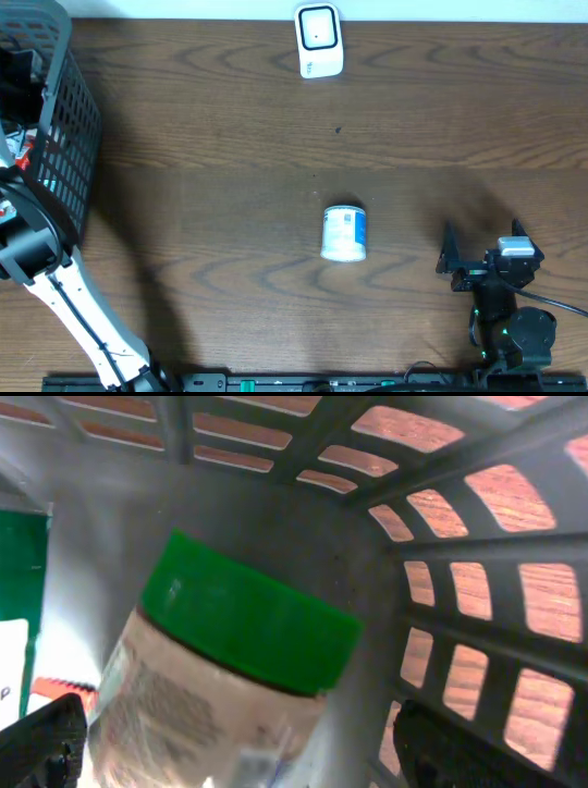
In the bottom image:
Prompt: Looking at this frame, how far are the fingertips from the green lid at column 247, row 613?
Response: roughly 3.0 centimeters

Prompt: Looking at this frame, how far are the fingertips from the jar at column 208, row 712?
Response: roughly 1.2 centimeters

